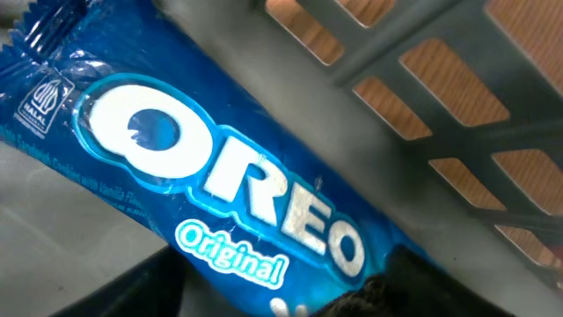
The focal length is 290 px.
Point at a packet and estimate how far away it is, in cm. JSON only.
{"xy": [126, 110], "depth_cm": 7.0}
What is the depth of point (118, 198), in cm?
7.6
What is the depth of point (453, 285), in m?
0.065
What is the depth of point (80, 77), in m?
0.071
